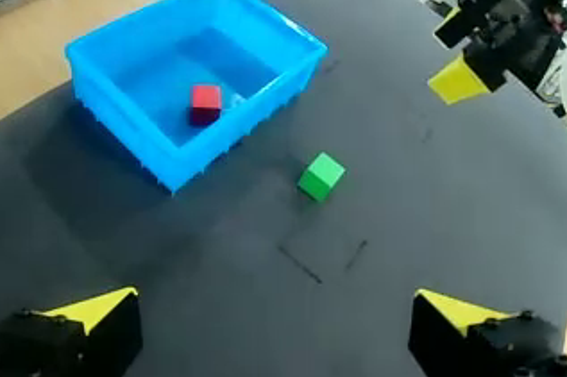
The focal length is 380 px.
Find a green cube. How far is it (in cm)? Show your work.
Location: (321, 175)
Endpoints: (304, 194), (336, 161)
Apparent span = √((336 - 304)² + (194 - 161)²) = 46 px
Actual span ≈ 4.6 cm
Depth = focal length × actual span / apparent span = 380 × 4.6 / 46 = 38.0 cm
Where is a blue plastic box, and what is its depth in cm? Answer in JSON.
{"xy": [122, 106], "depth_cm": 28.4}
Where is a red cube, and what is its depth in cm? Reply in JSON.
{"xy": [208, 100], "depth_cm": 36.0}
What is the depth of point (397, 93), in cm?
51.5
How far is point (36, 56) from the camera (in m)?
1.260
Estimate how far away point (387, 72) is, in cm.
53.8
